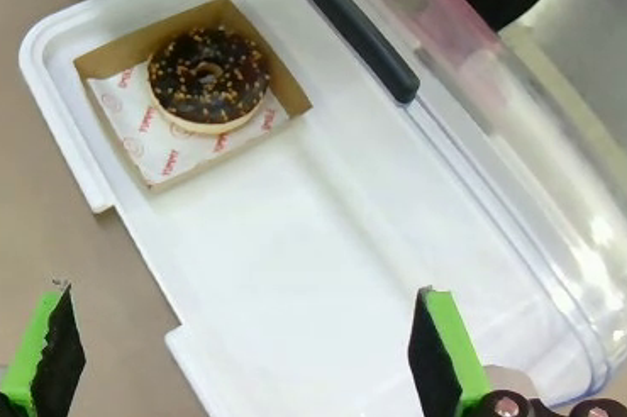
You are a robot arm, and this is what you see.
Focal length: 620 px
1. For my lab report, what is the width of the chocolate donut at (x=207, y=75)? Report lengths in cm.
9.3
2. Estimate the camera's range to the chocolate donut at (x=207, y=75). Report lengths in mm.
476
